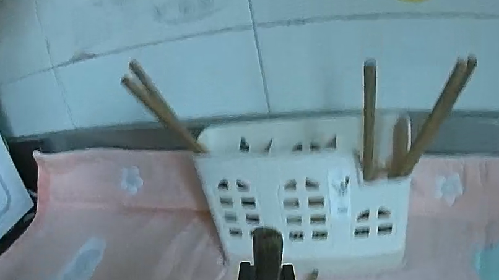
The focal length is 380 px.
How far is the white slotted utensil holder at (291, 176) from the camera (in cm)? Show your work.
Actual span ≈ 18.4 cm
Edges: (209, 203), (409, 191)
Span in pixels = √((409 − 209)² + (203 − 191)²) = 200 px
Distance = focal length × actual span ÷ span in pixels = 380 × 18.4 ÷ 200 = 35.0 cm
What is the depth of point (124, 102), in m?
0.51
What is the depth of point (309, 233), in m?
0.35
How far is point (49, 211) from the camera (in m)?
0.56
